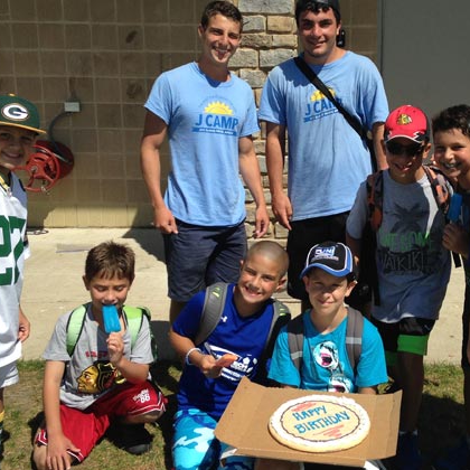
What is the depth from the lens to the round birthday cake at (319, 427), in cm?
280.9
